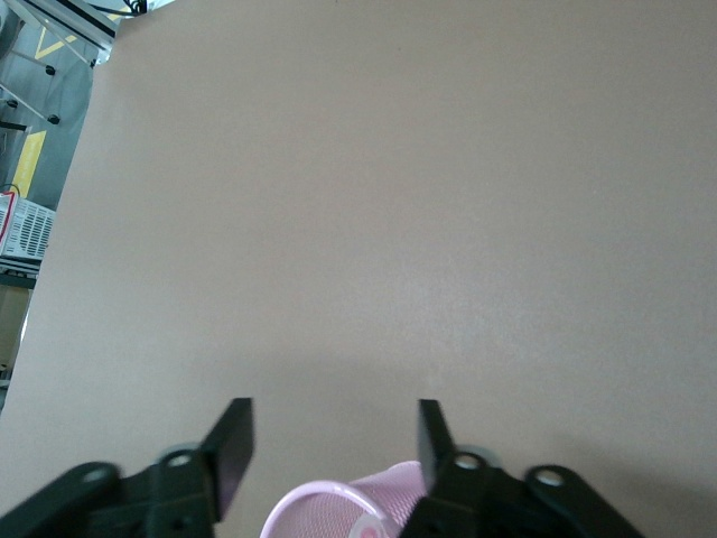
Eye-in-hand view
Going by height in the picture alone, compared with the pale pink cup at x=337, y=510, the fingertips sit higher.
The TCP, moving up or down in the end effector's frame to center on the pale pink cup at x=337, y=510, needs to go 0.067 m down.
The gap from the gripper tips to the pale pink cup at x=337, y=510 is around 0.087 m.
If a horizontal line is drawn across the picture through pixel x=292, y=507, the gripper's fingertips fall above it.
